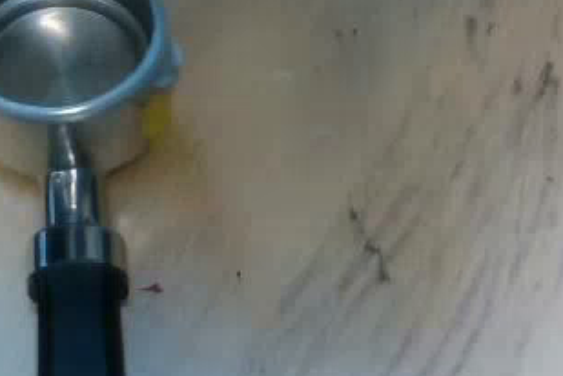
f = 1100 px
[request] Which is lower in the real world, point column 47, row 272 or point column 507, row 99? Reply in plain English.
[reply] Of point column 47, row 272 and point column 507, row 99, point column 507, row 99 is lower.
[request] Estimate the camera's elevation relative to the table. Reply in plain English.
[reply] The camera is 11.5 inches above the table.
